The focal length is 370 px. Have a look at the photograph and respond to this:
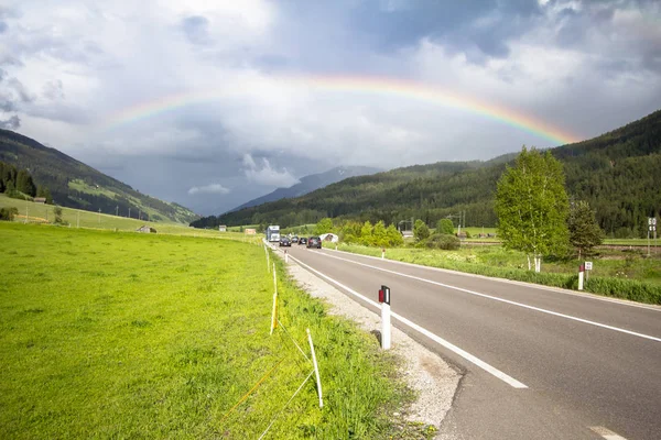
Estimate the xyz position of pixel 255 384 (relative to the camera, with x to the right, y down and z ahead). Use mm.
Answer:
(-1098, 2397, 5371)

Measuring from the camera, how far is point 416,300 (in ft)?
38.0

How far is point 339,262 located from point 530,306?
19.5 metres

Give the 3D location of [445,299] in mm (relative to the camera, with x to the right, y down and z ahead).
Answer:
(3631, 2519, 11641)

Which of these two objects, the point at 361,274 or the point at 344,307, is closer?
the point at 344,307

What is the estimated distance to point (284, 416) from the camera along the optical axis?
432 cm

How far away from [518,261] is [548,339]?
4530 centimetres

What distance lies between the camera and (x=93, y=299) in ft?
41.1

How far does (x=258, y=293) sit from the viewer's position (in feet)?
45.3

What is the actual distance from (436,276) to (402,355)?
12828mm

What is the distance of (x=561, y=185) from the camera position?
31.9 m

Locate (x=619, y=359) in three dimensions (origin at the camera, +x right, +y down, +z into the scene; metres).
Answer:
(4.50, 2.17, 5.75)

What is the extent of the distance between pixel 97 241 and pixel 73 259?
2117 centimetres

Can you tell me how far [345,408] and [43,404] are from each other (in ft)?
13.5

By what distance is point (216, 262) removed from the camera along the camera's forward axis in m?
27.6

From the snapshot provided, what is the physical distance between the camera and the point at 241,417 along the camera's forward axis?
173 inches

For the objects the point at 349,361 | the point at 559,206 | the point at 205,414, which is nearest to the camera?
the point at 205,414

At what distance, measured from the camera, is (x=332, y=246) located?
198 feet

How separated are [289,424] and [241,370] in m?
2.13

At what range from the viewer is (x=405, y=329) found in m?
8.12

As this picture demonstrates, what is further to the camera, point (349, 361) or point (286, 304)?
point (286, 304)

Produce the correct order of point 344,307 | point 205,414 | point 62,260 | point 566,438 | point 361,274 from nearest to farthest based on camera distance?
point 566,438
point 205,414
point 344,307
point 361,274
point 62,260

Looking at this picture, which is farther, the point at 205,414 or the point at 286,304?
the point at 286,304
